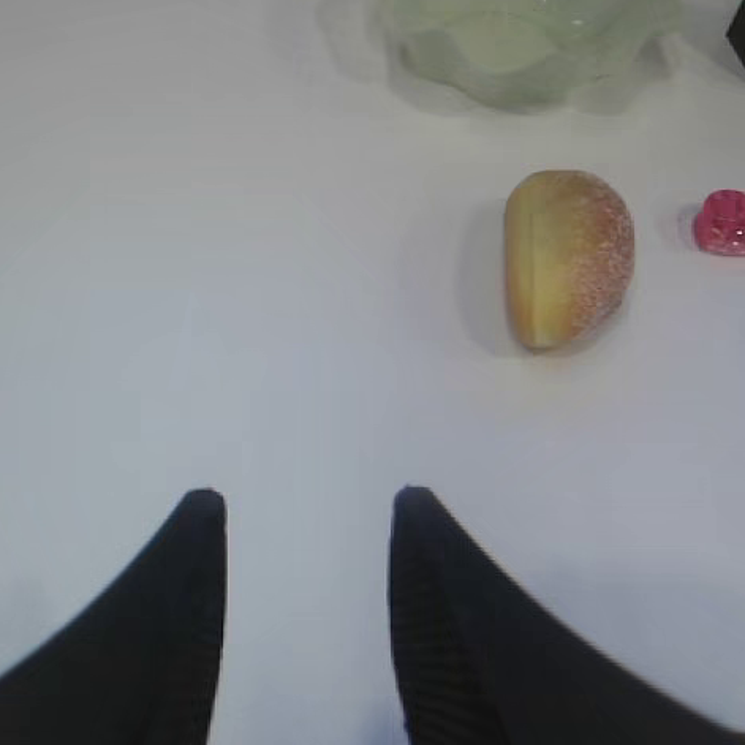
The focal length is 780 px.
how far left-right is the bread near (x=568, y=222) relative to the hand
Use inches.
5.2 inches to the right to line up with the bread near (x=568, y=222).
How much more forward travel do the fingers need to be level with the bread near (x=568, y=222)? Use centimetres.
The bread near (x=568, y=222) is 28.0 centimetres ahead.
